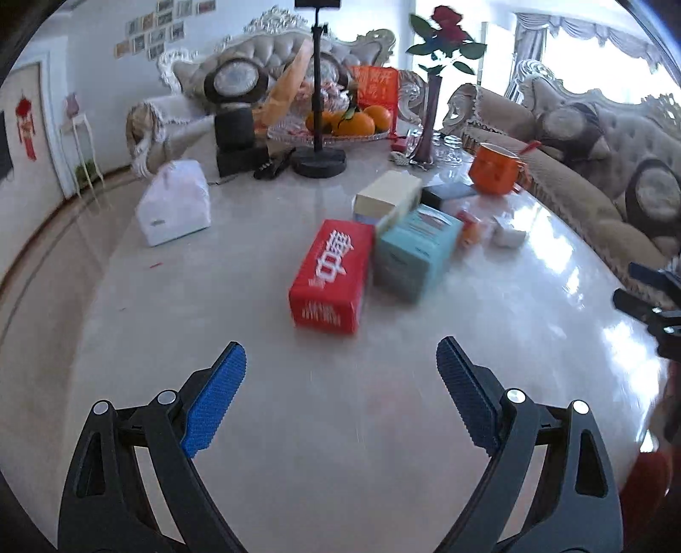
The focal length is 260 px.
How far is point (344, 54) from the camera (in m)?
1.374
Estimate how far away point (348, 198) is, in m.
0.360
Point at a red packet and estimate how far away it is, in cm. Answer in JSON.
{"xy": [379, 83], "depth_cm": 52.7}
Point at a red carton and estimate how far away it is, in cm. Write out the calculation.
Pixel: (327, 290)
Edges: (300, 269), (365, 280)
Size in pixels = √((365 - 300)² + (280 - 269)²) = 66 px
Actual size ≈ 4.9 cm
Distance from the camera = focal length × actual size / size in pixels = 260 × 4.9 / 66 = 19.3 cm
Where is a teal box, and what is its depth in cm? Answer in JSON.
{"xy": [412, 254], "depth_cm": 19.0}
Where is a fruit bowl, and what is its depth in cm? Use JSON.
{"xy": [277, 131], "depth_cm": 51.9}
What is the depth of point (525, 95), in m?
1.083
